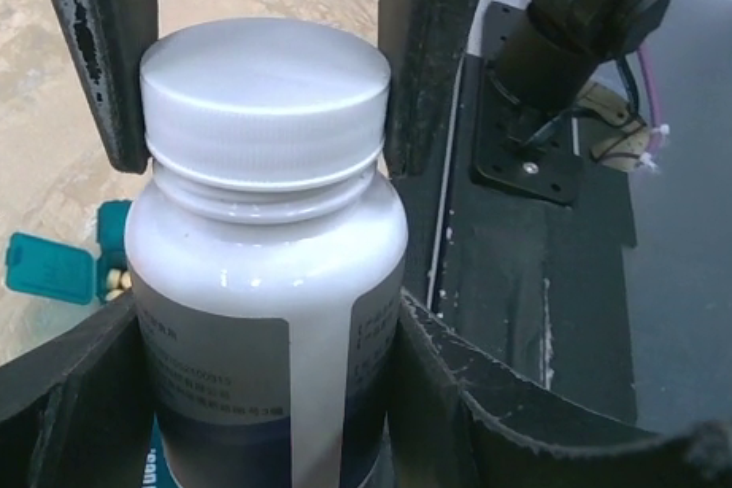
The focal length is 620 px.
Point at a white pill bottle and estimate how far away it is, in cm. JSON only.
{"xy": [267, 234], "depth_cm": 9.3}
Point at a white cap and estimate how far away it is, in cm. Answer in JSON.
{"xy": [270, 104], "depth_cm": 8.4}
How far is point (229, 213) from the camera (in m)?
0.09
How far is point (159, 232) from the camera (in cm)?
9.7
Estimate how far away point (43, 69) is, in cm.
37.9
